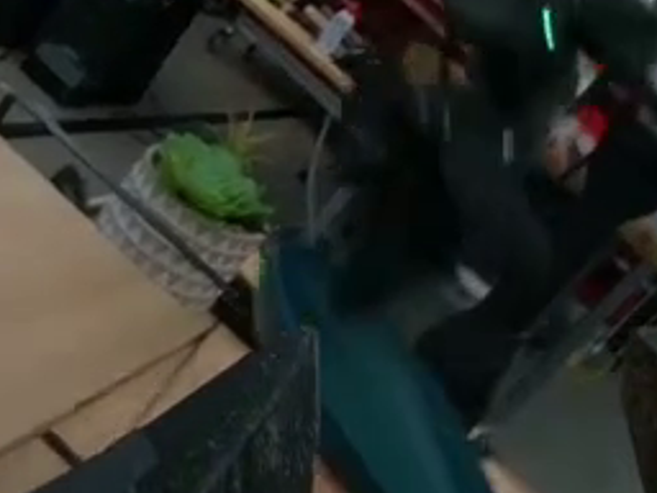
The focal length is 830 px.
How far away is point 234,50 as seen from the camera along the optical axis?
13.582 feet

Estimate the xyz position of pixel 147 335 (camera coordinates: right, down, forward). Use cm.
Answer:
(-10.3, 5.1, 49.5)

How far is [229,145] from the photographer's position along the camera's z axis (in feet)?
2.478

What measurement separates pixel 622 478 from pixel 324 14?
223.7 centimetres

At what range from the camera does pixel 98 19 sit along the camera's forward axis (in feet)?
9.486

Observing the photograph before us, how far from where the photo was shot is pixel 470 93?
44.4 cm

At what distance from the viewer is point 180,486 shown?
0.067 m

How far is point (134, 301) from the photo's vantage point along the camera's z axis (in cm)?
51.2

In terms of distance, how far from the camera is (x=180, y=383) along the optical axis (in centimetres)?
73.5

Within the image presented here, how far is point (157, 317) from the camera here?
0.514 m

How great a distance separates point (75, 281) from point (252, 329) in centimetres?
37.4

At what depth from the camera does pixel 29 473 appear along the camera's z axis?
56.2 centimetres

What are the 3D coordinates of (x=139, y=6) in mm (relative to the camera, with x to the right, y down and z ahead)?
(-632, -814, 2863)

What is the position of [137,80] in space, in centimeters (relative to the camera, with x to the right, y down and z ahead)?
(-70.4, -61.8, 315.9)

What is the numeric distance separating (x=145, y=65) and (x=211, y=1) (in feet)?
1.190
